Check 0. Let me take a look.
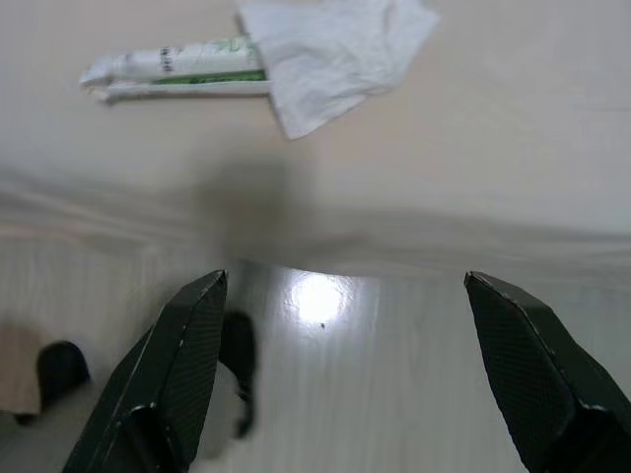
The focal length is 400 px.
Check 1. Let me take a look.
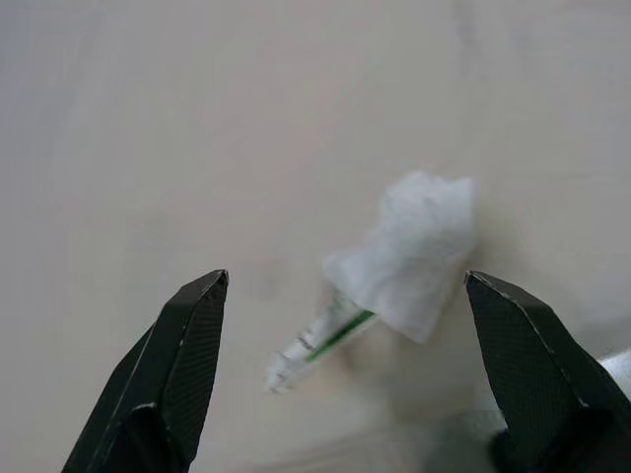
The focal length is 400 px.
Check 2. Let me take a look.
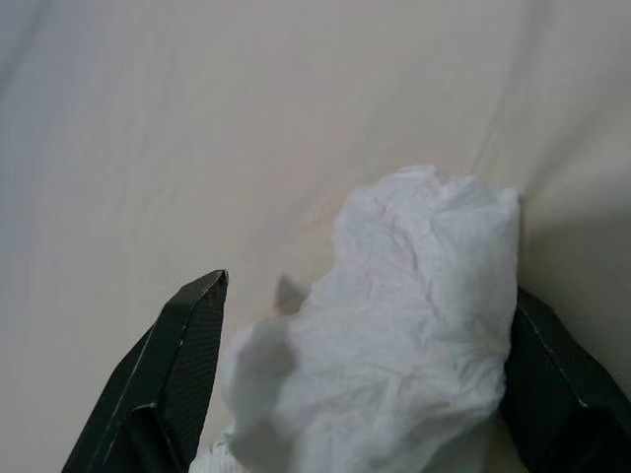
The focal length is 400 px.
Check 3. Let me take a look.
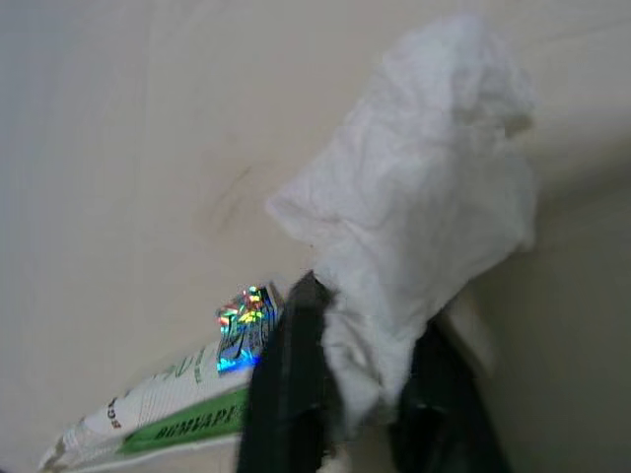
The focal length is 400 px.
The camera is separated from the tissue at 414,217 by 65 millimetres.
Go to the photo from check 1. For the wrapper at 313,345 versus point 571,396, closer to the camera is point 571,396.
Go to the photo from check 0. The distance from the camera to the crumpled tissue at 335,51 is 214 millimetres.
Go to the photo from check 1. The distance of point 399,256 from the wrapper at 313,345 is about 76 millimetres.
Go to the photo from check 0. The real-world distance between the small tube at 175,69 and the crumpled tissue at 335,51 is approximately 85 millimetres.
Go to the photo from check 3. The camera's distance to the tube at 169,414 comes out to 116 millimetres.
